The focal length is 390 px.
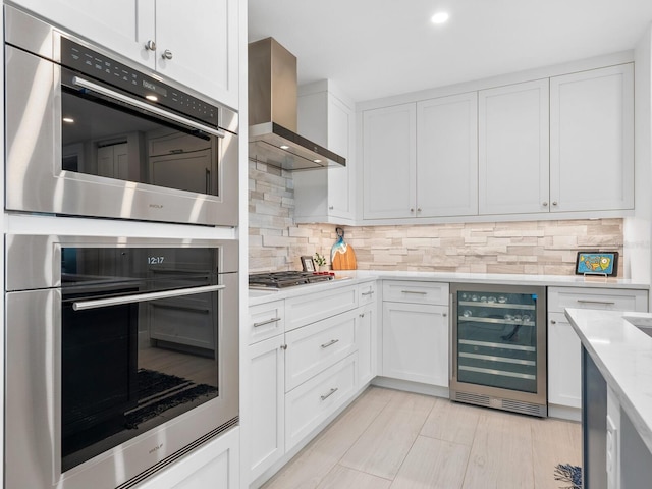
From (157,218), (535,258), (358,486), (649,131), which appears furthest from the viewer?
(535,258)

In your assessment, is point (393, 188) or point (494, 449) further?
point (393, 188)

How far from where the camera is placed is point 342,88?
126 inches

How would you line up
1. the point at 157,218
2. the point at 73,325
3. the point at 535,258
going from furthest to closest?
the point at 535,258 → the point at 157,218 → the point at 73,325

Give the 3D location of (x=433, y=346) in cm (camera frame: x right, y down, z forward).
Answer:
(80, 76, 288)

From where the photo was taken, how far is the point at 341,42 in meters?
2.50

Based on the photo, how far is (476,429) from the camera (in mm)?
2428

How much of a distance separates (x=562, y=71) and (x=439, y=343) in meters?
2.16

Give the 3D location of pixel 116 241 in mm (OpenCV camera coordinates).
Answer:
(-566, -7, 1053)

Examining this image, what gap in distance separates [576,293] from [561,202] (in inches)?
27.6

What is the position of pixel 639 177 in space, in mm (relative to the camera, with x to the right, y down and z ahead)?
(2024, -431, 2516)

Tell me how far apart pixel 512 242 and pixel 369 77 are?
1.77 m

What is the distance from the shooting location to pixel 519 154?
116 inches

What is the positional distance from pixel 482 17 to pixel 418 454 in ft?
8.18

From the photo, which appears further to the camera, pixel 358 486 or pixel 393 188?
pixel 393 188

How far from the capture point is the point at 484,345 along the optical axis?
9.10ft

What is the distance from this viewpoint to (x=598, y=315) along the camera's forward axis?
1.30 meters

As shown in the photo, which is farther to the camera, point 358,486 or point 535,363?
point 535,363

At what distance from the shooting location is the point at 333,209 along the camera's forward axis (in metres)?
3.13

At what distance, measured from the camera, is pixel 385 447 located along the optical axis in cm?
221

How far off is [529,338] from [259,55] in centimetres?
255

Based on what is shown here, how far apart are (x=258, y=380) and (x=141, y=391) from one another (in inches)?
26.5

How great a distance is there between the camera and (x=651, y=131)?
90.1 inches
